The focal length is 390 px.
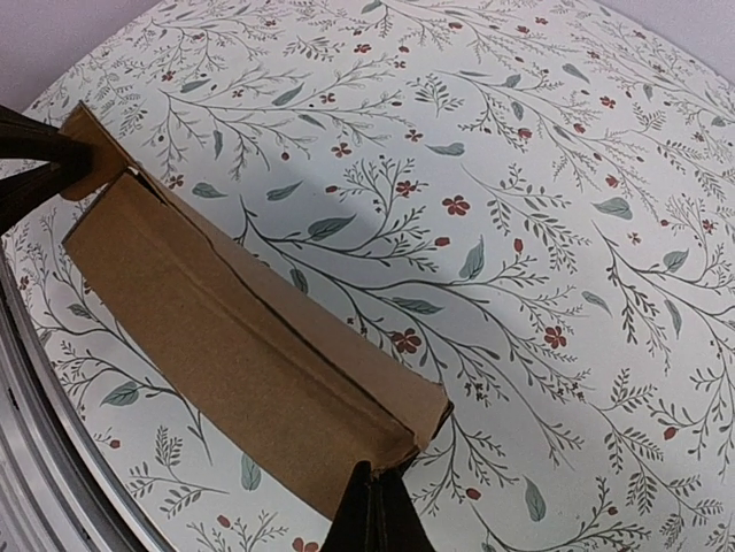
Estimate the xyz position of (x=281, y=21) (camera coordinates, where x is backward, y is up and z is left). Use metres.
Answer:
(-0.368, 0.281, 0.097)

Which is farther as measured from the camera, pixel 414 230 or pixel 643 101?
pixel 643 101

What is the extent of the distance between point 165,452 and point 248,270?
0.143m

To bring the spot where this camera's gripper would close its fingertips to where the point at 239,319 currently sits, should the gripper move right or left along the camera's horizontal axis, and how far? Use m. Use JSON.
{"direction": "left", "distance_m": 0.045}

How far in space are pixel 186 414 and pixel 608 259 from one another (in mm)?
283

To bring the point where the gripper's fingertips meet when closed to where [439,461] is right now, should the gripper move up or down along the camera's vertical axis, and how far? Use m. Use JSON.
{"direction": "down", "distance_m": 0.046}

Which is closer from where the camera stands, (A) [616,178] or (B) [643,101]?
(A) [616,178]

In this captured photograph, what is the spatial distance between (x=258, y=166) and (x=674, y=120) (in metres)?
0.386

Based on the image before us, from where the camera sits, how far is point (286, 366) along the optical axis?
120 mm

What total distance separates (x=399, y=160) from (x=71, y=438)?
0.304 m

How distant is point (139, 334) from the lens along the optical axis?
0.419ft

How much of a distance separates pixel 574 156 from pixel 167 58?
43.2 cm

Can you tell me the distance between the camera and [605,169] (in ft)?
0.846

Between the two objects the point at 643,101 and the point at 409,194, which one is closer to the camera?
the point at 409,194

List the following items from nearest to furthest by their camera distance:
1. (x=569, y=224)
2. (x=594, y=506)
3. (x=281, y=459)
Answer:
(x=281, y=459)
(x=594, y=506)
(x=569, y=224)

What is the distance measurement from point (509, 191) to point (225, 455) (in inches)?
9.62

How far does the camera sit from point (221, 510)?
0.180 metres

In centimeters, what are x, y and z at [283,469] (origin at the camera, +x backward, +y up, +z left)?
(-11.0, -6.1, 2.7)

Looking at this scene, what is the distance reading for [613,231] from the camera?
0.773 ft

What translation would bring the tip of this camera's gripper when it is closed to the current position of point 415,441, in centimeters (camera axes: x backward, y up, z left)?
(-1.3, 0.4, -1.2)

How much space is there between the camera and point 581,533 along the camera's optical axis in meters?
0.162

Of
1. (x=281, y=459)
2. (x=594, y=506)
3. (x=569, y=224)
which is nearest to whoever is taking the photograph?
(x=281, y=459)

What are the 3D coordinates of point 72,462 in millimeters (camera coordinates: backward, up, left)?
(-192, -129, 202)

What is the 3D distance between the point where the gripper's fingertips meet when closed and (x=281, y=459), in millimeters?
34

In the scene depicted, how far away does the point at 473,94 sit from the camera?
0.295 metres

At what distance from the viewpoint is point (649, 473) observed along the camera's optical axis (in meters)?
0.170

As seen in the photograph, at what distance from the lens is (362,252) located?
24.0 centimetres
